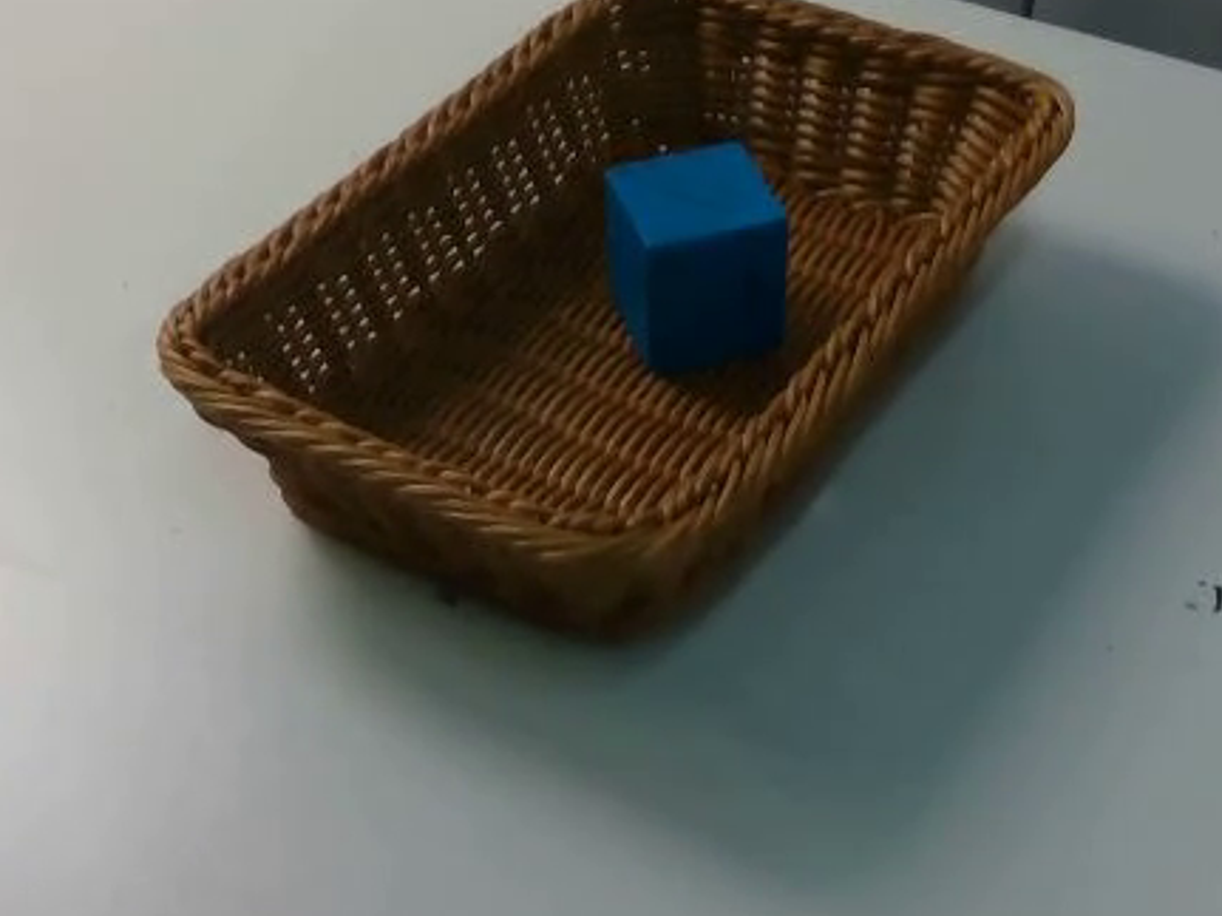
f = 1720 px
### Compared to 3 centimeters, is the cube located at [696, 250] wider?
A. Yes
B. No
A

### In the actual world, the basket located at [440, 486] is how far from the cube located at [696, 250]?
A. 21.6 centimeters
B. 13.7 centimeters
B

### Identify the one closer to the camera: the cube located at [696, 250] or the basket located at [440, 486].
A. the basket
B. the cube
A

